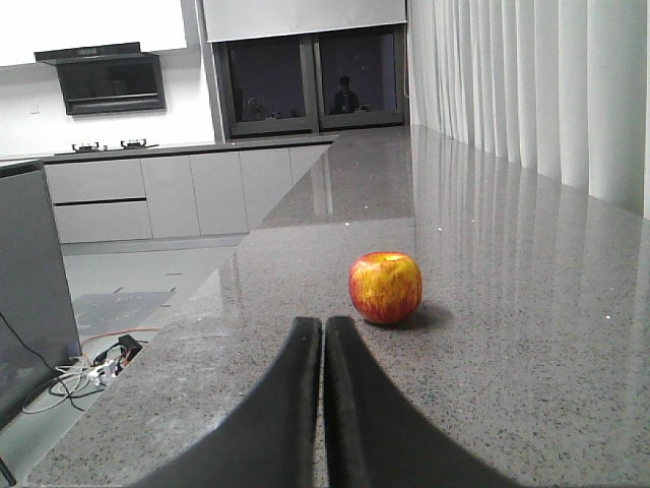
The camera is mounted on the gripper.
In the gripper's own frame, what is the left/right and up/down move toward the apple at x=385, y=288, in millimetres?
Right by 61 mm and down by 149 mm.
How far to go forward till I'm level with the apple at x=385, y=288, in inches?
About 12.3 in.
